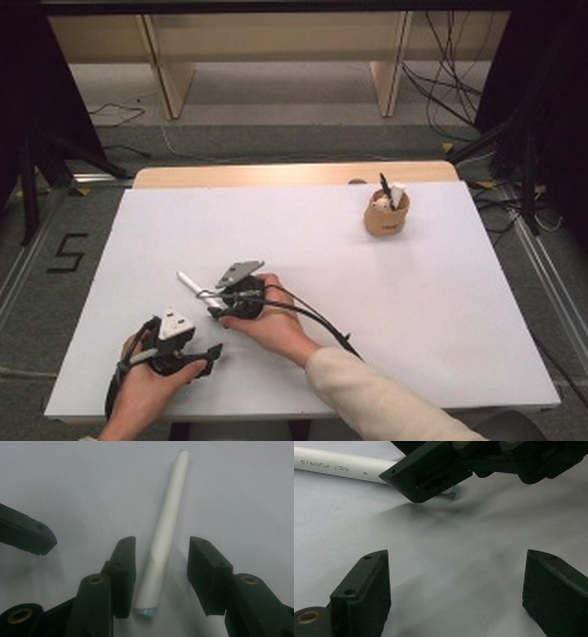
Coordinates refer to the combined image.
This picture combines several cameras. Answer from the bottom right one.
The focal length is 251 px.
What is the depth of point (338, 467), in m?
0.140
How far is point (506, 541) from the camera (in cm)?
13.2
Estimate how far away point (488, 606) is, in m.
0.117
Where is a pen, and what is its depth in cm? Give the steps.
Position in the image: (302, 460)
Edges: (298, 469), (302, 448)
Size in pixels = √((302 - 298)² + (469 - 448)²) = 21 px
Actual size ≈ 1.2 cm
Distance from the camera = focal length × actual size / size in pixels = 251 × 1.2 / 21 = 14.3 cm
